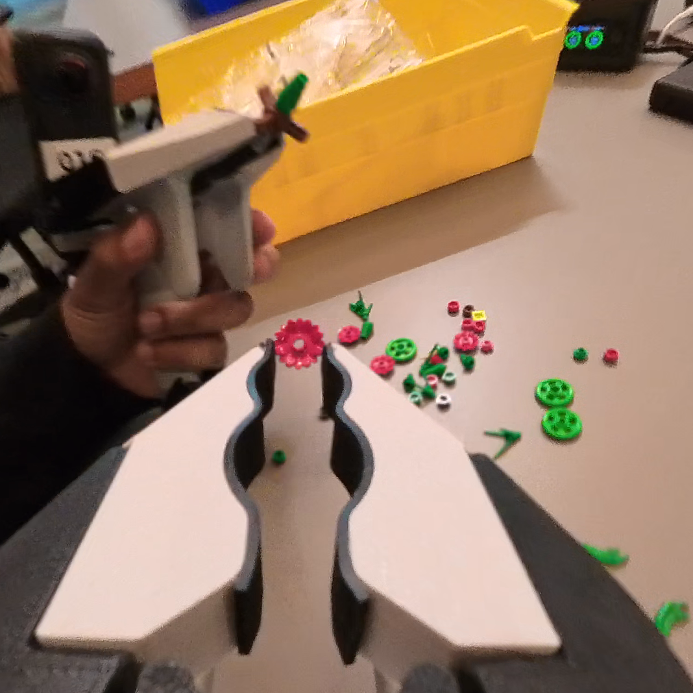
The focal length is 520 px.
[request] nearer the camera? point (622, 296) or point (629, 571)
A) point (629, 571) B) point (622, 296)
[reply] A)
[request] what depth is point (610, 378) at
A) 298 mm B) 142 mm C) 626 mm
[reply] A)
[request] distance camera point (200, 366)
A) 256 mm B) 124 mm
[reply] A)
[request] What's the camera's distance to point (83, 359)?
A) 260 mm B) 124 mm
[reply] A)
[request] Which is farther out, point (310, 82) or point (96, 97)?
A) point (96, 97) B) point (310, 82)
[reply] B)
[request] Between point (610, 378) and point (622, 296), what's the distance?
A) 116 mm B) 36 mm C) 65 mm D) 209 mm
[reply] C)
